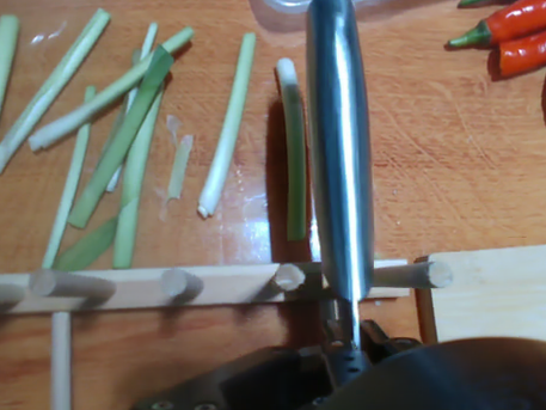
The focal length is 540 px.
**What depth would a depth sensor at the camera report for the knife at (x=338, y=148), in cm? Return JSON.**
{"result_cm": 17.6}

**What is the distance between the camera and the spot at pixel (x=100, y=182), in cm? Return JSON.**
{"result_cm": 27.9}

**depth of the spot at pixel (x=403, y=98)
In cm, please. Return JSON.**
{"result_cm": 30.4}

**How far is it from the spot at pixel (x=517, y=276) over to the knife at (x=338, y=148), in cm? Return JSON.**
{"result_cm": 15.2}

